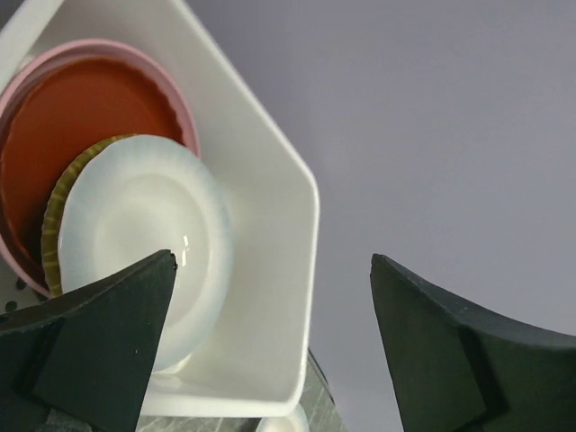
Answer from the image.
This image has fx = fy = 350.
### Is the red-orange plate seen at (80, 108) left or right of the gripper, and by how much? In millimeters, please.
That's 146 millimeters left.

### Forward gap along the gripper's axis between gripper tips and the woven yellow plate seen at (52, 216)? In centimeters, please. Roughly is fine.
Around 6 centimeters to go.

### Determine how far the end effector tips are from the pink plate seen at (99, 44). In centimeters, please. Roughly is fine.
Something like 21 centimeters.

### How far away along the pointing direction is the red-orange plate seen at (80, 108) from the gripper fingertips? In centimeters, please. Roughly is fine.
The red-orange plate seen at (80, 108) is 14 centimeters ahead.

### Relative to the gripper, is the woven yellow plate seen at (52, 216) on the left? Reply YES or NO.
YES

